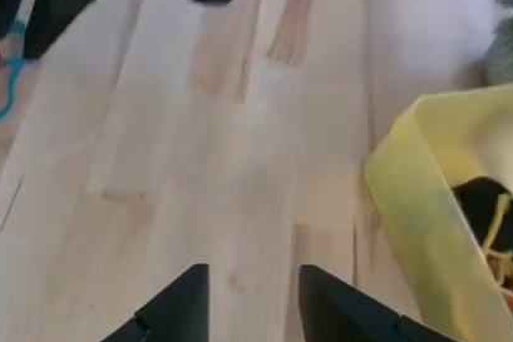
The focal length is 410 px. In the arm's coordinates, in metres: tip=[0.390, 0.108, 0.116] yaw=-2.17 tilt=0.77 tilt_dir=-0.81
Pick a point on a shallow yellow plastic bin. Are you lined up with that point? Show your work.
Shallow yellow plastic bin: pixel (493, 132)
Spot straight below the gripper: (196, 337)
Gap right in the picture: about 0.221 m
Gap up in the picture: about 0.155 m
Picture right, in the arm's axes = (cos(yaw), sin(yaw)) = (cos(-2.17), sin(-2.17)) = (-0.564, -0.826)
Picture up, in the arm's axes = (-sin(yaw), cos(yaw)) = (0.826, -0.564)
Move = gap right * picture right + gap up * picture up = 0.221 * (-0.564, -0.826) + 0.155 * (0.826, -0.564) = (0.003, -0.270) m
Goal = tip + move = (0.390, 0.108) + (0.003, -0.270) = (0.393, -0.162) m
Distance to move = sqrt(0.003^2 + (-0.270)^2) = 0.270 m
Lined up (within 0.02 m)? 0.270 >= 0.02, so no
